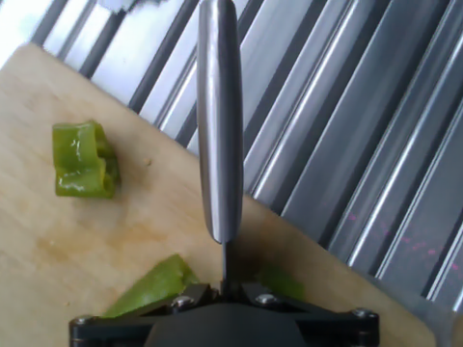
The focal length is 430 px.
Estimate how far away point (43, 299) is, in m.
0.27
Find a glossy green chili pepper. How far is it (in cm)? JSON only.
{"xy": [85, 157], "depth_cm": 25.6}
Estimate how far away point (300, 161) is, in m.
0.30
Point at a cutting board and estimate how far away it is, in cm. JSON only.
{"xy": [35, 255], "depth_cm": 27.4}
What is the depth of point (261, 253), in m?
0.28
